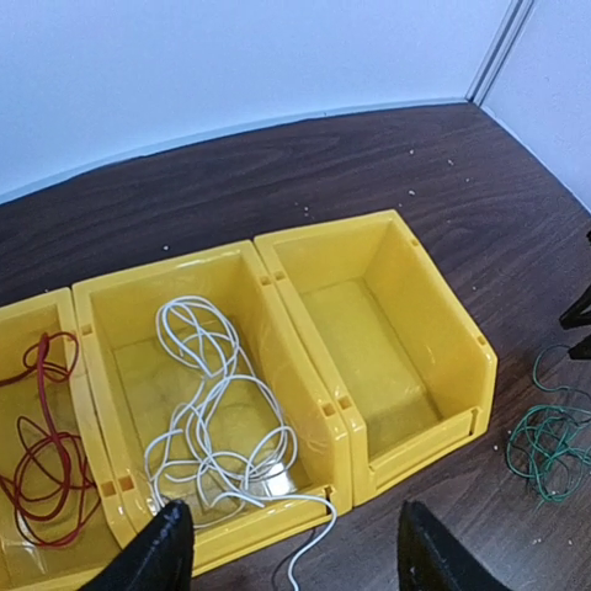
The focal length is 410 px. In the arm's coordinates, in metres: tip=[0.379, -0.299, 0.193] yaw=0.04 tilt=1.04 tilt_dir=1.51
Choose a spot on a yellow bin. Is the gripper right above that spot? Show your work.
Yellow bin: at (405, 362)
Where the gripper would land: (252, 542)
Gap right in the picture ≈ 0.121 m
Gap up in the picture ≈ 0.142 m
Picture right, in the arm's axes = (cos(yaw), sin(yaw)) = (cos(0.04), sin(0.04)) = (0.999, 0.040)
Picture up, in the arm's axes = (-sin(yaw), cos(yaw)) = (-0.040, 0.999)
Move = gap right * picture right + gap up * picture up = 0.121 * (0.999, 0.040) + 0.142 * (-0.040, 0.999) = (0.115, 0.147) m
New position = tip + move = (0.379, -0.299) + (0.115, 0.147) = (0.494, -0.152) m
Length of the move = sqrt(0.115^2 + 0.147^2) = 0.187 m
Lined up (within 0.02 m)? 0.187 >= 0.02, so no
